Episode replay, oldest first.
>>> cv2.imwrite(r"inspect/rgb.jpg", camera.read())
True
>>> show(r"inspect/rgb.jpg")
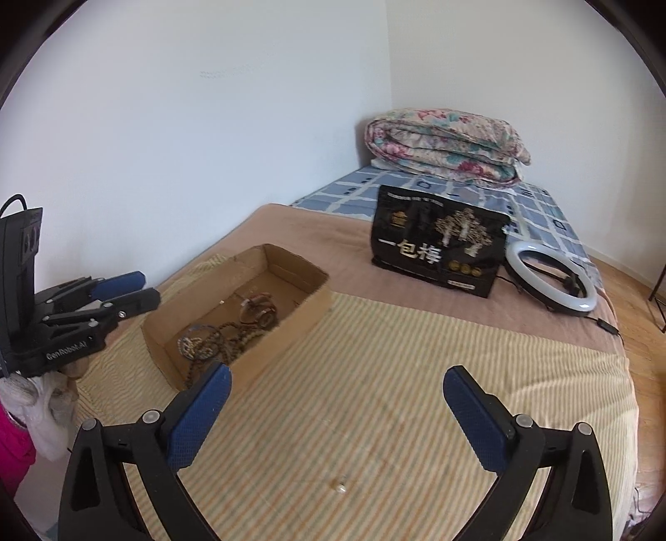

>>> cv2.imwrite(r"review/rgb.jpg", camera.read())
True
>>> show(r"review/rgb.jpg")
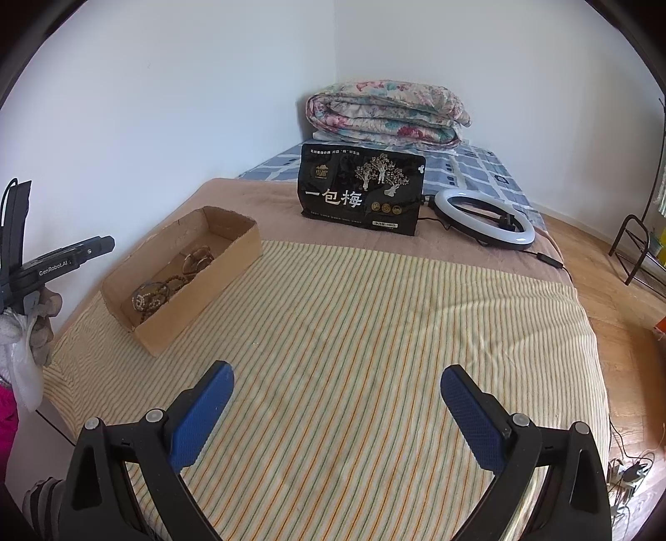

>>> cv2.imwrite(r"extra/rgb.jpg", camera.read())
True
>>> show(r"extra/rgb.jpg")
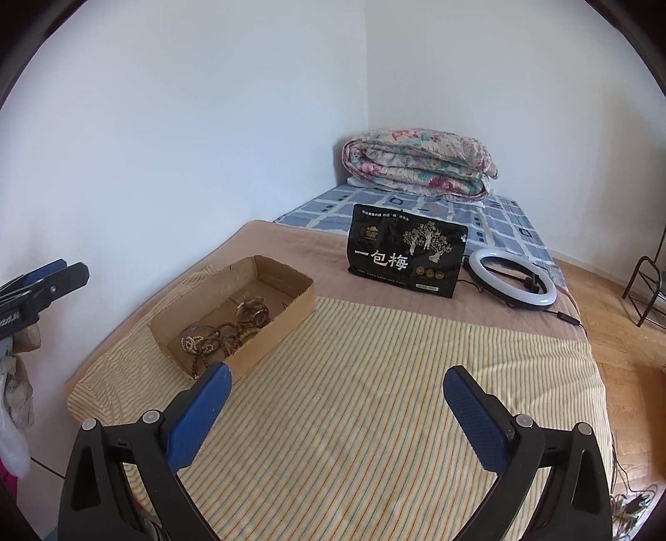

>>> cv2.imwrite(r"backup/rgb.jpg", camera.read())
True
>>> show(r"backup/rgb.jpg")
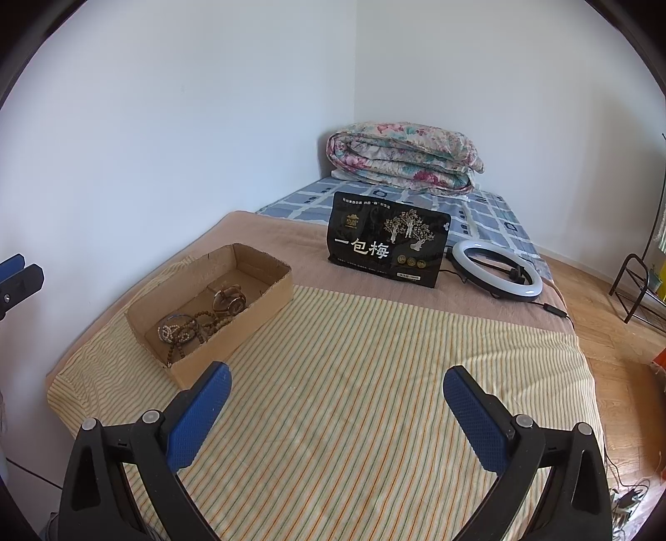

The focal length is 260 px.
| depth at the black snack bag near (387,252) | 19.3 in |
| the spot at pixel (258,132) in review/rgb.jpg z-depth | 32.5 in |
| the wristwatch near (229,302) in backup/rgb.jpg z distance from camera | 16.7 in |
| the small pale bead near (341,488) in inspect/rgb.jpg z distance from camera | 7.8 in |
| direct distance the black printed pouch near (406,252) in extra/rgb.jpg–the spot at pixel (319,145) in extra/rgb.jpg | 31.6 in |
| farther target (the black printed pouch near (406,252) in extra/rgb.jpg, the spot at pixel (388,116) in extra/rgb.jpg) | the spot at pixel (388,116) in extra/rgb.jpg |
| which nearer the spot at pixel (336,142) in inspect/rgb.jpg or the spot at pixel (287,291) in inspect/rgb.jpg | the spot at pixel (287,291) in inspect/rgb.jpg |
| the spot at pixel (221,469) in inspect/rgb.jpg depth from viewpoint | 8.4 in |
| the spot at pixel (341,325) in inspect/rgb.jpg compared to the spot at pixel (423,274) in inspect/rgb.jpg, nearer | the spot at pixel (341,325) in inspect/rgb.jpg |
